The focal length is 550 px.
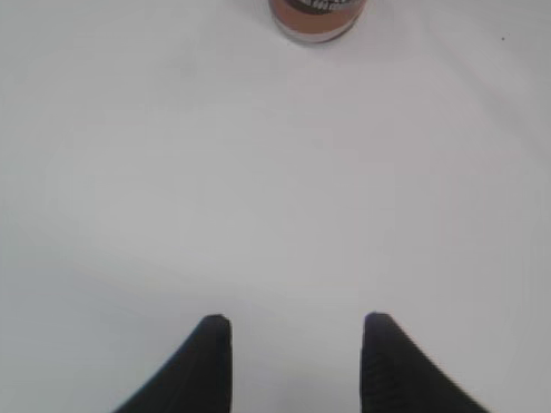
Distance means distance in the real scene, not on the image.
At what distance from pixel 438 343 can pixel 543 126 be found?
0.15 metres

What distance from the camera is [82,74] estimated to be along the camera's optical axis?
1.048ft

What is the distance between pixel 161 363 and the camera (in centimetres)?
30.2

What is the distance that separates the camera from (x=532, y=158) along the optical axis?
0.34m

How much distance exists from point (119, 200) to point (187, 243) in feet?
0.15

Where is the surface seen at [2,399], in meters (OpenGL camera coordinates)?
(-0.142, -0.101, -0.291)

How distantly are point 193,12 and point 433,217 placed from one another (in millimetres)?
190

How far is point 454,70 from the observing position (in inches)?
13.61

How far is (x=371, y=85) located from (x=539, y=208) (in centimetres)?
13.0

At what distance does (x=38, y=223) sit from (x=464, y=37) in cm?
28.0

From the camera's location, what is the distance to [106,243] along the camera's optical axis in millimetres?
308

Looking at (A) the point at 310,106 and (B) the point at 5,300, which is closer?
(B) the point at 5,300

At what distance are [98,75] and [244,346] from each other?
176 millimetres

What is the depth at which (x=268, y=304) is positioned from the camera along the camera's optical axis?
1.026ft

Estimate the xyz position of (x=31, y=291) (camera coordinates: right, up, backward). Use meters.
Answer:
(-0.131, -0.046, -0.300)

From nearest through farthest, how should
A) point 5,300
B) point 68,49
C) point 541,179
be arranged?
1. point 5,300
2. point 68,49
3. point 541,179

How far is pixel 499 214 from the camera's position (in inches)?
13.23

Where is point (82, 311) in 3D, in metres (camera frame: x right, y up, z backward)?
(-0.105, -0.057, -0.301)

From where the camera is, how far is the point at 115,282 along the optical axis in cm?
30.5

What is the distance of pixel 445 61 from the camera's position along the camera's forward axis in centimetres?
34.6

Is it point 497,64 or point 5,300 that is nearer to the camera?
point 5,300

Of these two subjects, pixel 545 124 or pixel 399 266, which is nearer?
pixel 399 266

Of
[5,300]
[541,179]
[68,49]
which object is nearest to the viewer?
[5,300]
